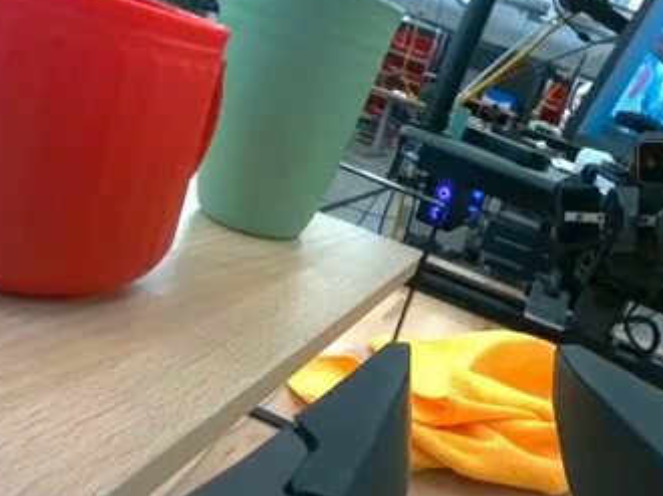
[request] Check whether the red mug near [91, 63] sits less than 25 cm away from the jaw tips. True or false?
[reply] true
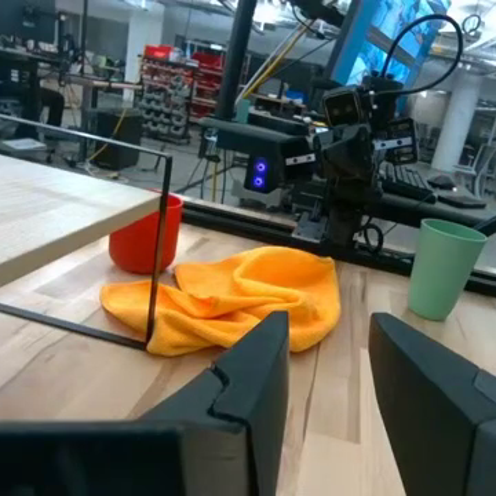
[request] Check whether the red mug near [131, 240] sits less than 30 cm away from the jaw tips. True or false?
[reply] false
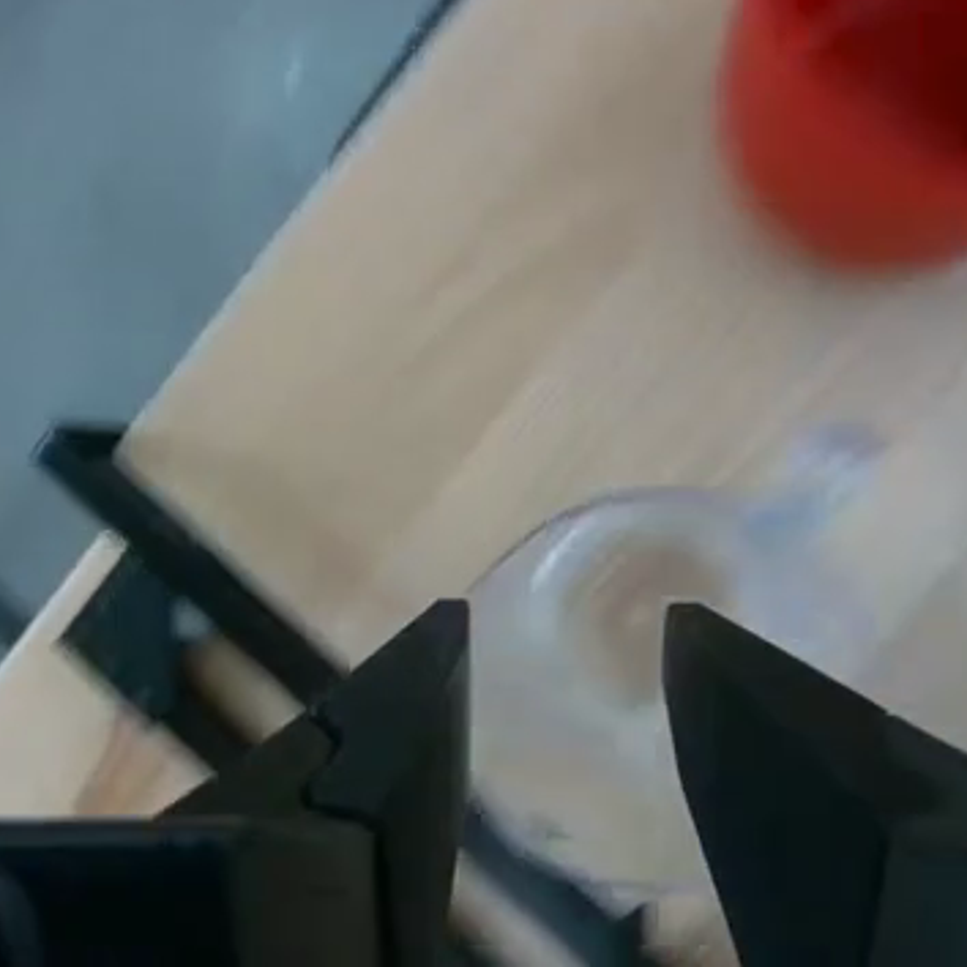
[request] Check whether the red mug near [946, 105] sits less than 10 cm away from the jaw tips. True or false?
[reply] false
